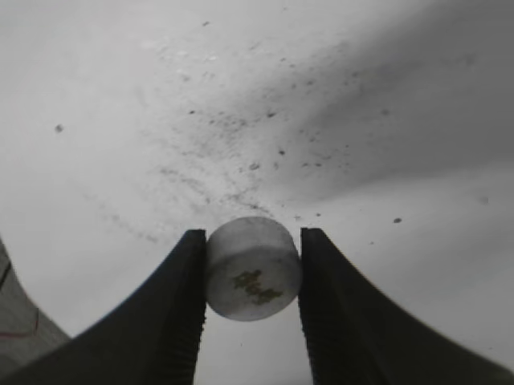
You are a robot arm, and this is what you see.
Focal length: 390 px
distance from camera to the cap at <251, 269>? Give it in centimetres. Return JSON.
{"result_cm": 10.3}

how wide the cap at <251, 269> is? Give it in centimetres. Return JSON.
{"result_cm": 2.6}

